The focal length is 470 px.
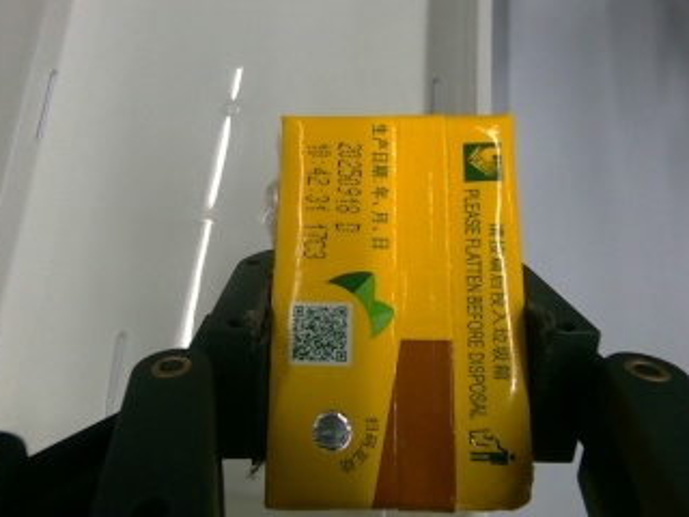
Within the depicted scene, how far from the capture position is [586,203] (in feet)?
0.606

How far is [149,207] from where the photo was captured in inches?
7.69

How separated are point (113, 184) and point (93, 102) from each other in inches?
1.68

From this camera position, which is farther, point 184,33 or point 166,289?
point 184,33

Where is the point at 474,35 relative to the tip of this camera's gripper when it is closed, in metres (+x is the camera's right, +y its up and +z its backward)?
(0.037, 0.085, -0.052)

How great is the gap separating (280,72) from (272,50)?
0.012 m

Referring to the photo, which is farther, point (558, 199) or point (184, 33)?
point (184, 33)

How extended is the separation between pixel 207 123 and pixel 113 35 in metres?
0.069

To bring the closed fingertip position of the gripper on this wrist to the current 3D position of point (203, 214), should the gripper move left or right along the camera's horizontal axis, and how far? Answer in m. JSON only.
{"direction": "left", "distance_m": 0.067}

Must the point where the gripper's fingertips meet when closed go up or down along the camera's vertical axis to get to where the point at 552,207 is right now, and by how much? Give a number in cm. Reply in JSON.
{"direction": "up", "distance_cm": 2.6}

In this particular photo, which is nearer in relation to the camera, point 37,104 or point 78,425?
point 78,425

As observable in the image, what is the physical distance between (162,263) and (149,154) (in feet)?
0.165

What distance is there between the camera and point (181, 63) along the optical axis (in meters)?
0.210

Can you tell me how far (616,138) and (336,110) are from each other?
0.115 meters

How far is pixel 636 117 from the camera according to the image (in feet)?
0.627

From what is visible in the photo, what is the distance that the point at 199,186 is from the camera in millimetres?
196

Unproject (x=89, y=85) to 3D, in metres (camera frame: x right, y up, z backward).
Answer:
(-0.117, 0.080, -0.211)

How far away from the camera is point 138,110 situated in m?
0.206

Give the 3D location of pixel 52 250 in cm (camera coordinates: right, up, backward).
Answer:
(-12.4, 0.3, -19.4)

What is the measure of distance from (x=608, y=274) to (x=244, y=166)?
151 millimetres

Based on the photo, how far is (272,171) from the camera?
0.195 metres

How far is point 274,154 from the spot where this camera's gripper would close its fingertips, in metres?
0.106

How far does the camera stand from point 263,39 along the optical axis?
21.0 cm

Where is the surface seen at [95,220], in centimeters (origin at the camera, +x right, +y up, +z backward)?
(-10.6, 1.6, -19.5)

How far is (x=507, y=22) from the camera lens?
8.04 inches
